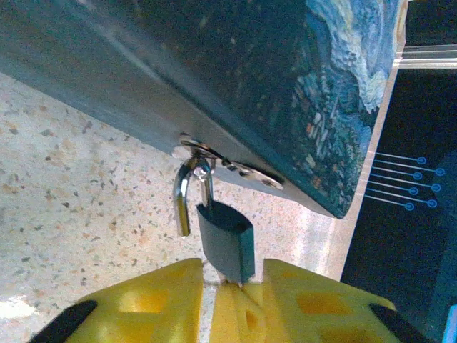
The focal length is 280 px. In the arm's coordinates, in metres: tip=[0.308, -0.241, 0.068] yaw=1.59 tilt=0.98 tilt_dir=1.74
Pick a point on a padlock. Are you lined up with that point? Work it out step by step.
Padlock: pixel (226, 230)
Going straight down, the gripper lands at: (213, 264)
Gap right in the picture: about 0.002 m
Gap up in the picture: about 0.014 m
Picture right, in the arm's axes = (cos(yaw), sin(yaw)) = (cos(1.59), sin(1.59)) = (-0.019, 1.000)
Picture up, in the arm's axes = (-sin(yaw), cos(yaw)) = (-1.000, -0.019)
Move = gap right * picture right + gap up * picture up = 0.002 * (-0.019, 1.000) + 0.014 * (-1.000, -0.019) = (-0.014, 0.002) m
Goal = tip + move = (0.308, -0.241) + (-0.014, 0.002) = (0.294, -0.239) m
Length of the move = sqrt((-0.014)^2 + 0.002^2) = 0.014 m
Lined up (within 0.02 m)? 0.014 < 0.02, so yes
